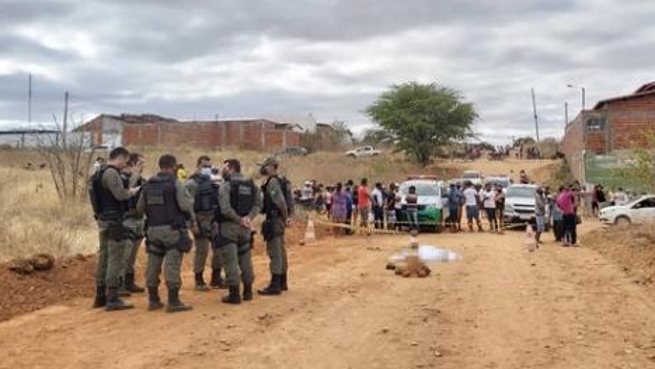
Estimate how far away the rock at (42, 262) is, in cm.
1127.3
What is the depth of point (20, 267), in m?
10.91
